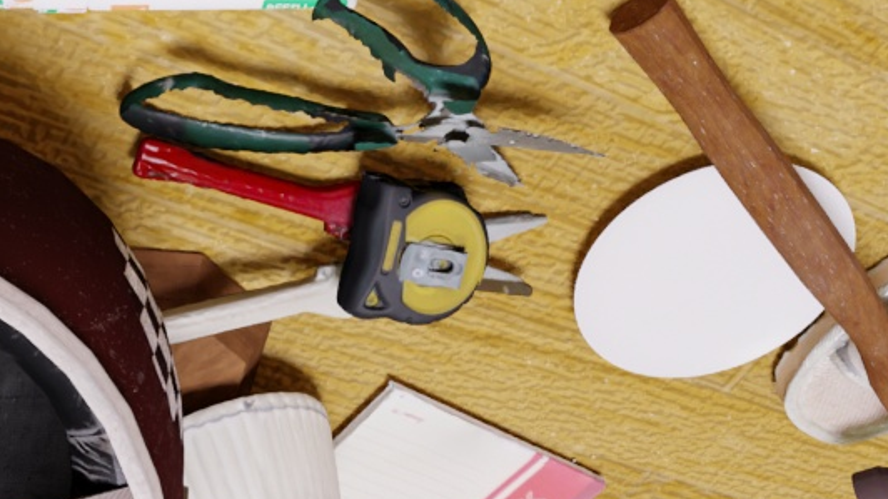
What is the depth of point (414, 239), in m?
0.62
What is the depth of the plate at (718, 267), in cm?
71.4
